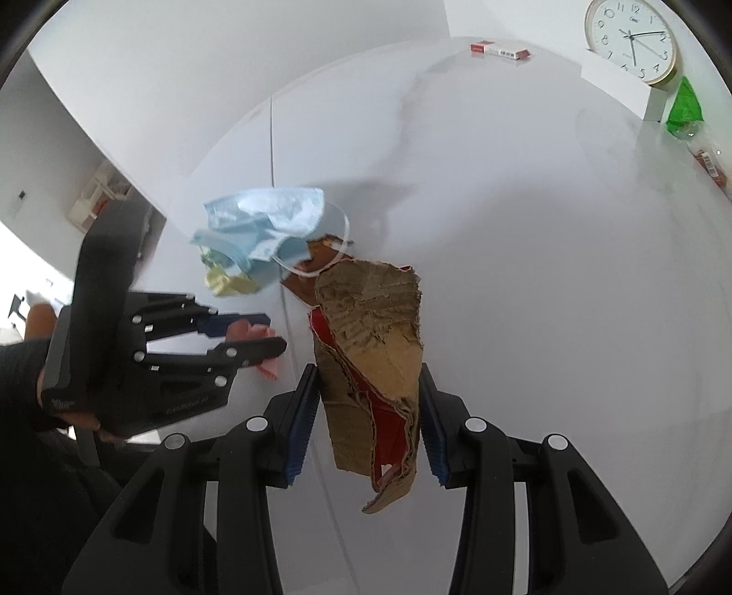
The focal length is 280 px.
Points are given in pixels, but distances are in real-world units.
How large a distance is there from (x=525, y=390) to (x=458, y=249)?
0.13 metres

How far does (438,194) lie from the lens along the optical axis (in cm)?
26.0

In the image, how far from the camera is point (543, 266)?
201 mm

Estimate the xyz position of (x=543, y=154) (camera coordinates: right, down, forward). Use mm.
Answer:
(213, -176, 255)

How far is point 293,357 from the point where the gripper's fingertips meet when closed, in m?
0.11

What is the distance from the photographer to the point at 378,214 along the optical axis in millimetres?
265

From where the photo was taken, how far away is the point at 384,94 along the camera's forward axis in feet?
1.29

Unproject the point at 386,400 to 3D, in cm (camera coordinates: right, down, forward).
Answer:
(0.7, 3.3, 9.0)

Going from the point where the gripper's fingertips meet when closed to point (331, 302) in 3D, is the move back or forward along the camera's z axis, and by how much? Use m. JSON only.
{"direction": "back", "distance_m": 0.027}

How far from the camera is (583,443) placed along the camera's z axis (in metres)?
0.14

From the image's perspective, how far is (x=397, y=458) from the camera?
92 mm

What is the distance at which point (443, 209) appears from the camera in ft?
0.82

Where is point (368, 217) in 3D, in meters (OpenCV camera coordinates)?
(0.003, -0.082, 0.267)

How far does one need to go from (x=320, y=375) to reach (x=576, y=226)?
26.0 centimetres

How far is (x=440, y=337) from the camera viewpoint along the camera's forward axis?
0.656 ft

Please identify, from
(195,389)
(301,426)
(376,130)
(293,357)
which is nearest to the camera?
(301,426)

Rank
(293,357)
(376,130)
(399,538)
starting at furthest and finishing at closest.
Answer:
(376,130), (293,357), (399,538)

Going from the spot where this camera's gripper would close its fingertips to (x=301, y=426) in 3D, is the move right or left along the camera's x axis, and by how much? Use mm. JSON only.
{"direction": "left", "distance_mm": 22}

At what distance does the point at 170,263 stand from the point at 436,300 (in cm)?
35.7

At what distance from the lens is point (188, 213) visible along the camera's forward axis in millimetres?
376

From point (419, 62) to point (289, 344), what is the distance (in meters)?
0.64

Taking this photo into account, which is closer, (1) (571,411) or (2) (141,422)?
(2) (141,422)

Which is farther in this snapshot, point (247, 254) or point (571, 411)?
point (247, 254)

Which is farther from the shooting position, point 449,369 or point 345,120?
point 345,120

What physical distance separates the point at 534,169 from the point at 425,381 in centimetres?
28.1

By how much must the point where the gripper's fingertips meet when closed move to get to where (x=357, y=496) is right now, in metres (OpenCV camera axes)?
(-0.006, 0.098, 0.032)

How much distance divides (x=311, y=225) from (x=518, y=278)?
0.18 m
